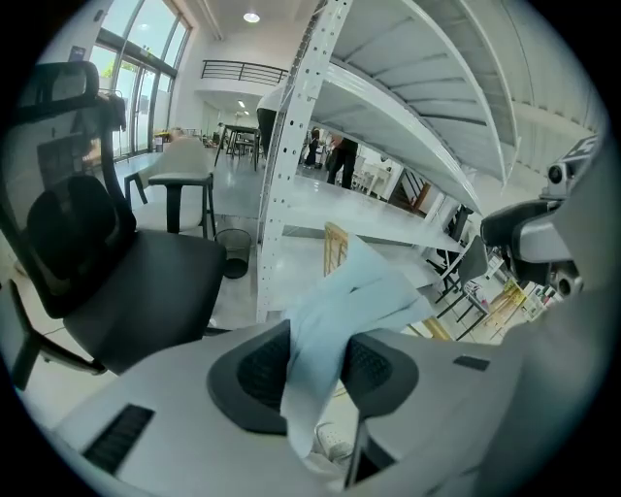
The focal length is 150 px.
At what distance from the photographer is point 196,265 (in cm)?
39.3

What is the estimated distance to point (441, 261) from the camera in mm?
1646

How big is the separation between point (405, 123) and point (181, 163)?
1.138 metres

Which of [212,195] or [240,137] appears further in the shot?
[240,137]

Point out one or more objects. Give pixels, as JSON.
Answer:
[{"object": "garment", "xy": [340, 301]}]

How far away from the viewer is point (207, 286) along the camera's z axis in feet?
1.188

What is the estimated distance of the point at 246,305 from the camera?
2.554ft

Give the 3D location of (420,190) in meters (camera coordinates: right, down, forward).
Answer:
(3.778, -1.852, 4.071)

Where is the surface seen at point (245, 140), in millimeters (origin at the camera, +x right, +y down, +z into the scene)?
(-1530, -2568, 2954)

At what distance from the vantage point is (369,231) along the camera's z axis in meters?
0.522

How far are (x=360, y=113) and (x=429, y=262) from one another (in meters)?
2.056

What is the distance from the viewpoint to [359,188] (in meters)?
3.976

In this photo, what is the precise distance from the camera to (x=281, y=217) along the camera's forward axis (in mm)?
386

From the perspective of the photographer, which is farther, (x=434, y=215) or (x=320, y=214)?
(x=434, y=215)

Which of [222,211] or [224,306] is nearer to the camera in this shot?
[224,306]

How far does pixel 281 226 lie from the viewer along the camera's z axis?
1.325 feet

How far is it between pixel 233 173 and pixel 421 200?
567.4cm

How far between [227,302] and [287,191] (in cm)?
74.1
